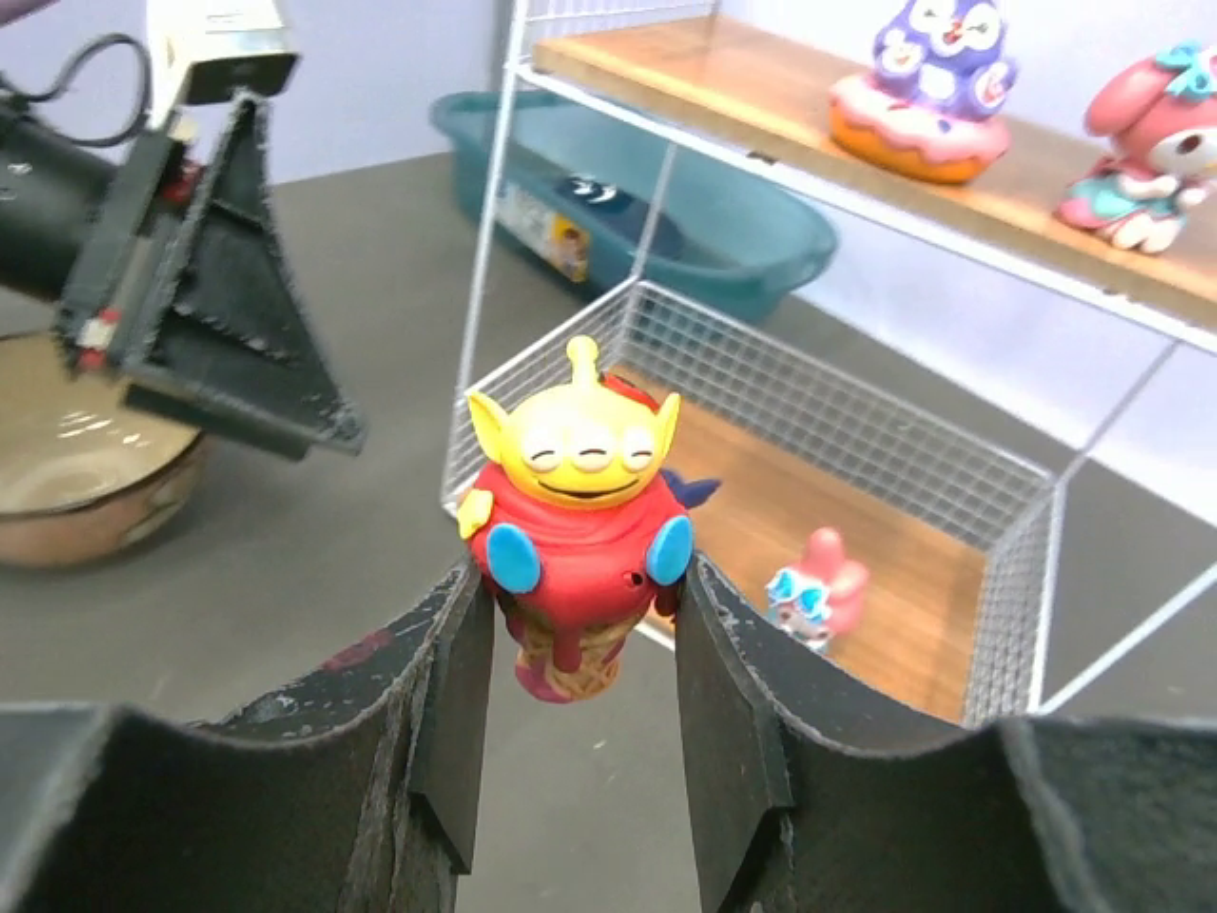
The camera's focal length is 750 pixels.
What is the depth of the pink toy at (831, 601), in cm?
36.2
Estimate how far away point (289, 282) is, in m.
0.259
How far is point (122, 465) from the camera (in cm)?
38.6
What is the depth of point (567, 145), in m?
0.795
